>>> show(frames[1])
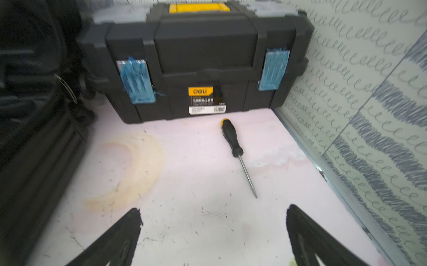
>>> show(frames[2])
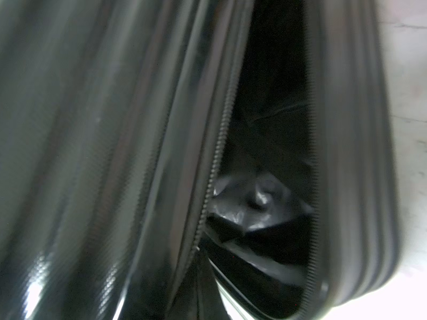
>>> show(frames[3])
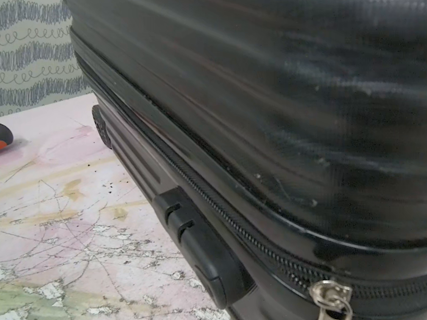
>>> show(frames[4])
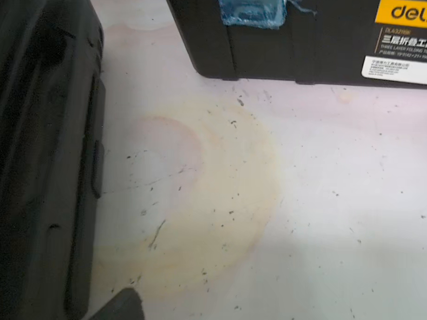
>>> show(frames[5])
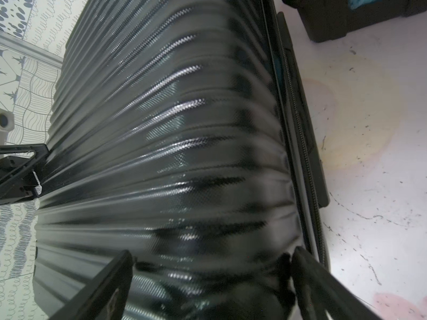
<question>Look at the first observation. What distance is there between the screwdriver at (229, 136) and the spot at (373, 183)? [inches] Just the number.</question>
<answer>10.0</answer>
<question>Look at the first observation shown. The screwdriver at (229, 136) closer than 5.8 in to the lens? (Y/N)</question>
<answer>N</answer>
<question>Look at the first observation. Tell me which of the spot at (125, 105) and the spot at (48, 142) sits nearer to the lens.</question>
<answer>spot at (48, 142)</answer>
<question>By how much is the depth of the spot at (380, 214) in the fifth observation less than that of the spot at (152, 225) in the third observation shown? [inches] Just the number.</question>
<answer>3.5</answer>
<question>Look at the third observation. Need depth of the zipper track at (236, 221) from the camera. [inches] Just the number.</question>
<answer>4.3</answer>
